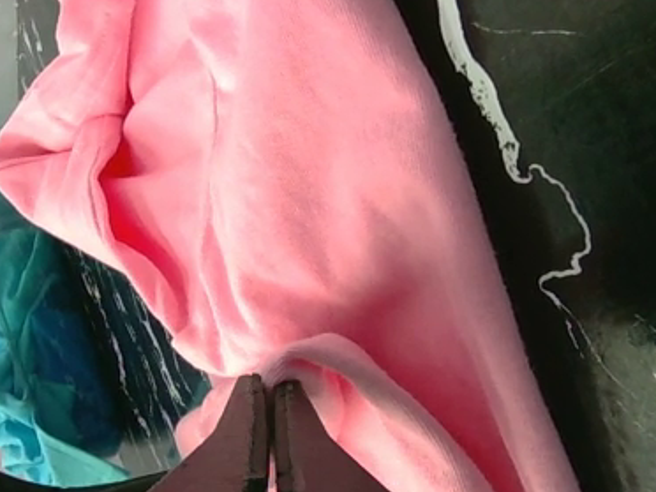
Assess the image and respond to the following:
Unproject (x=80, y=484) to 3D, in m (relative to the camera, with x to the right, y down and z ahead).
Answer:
(-0.227, 0.218, 0.603)

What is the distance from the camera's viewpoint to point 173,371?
42.7 cm

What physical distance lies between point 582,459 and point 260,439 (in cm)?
7.6

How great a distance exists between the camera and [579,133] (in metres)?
0.124

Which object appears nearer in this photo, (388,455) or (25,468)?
(388,455)

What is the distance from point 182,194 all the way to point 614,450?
14.9 centimetres

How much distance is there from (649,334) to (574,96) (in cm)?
4.3

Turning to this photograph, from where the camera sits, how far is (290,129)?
16.7 cm

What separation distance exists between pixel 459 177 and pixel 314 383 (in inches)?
2.08

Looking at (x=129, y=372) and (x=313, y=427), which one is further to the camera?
(x=129, y=372)

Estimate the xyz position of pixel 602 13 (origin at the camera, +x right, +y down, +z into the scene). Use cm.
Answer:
(4.3, -3.6, 11.5)

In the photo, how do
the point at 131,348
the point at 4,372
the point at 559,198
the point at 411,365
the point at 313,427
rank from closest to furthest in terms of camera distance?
the point at 313,427 < the point at 559,198 < the point at 411,365 < the point at 131,348 < the point at 4,372

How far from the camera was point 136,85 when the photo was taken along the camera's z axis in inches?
9.43

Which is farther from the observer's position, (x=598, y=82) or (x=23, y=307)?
(x=23, y=307)

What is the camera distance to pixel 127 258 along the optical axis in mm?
226

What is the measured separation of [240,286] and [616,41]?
0.355 ft

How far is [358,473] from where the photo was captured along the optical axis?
91 millimetres

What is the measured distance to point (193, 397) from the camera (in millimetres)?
407

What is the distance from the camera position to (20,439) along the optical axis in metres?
0.602

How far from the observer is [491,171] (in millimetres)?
145

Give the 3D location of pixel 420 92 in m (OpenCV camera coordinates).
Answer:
(0.019, -0.031, 0.146)

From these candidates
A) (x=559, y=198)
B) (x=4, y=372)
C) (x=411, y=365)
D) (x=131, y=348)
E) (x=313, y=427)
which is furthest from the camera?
(x=4, y=372)

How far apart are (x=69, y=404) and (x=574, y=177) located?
23.58 inches
